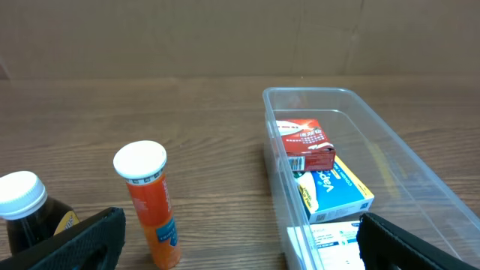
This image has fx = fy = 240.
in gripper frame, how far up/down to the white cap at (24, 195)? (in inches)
1.5 inches down
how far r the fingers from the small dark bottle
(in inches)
6.7 inches
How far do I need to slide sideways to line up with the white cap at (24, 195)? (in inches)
5.8 inches to the left
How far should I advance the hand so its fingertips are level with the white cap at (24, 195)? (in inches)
2.3 inches
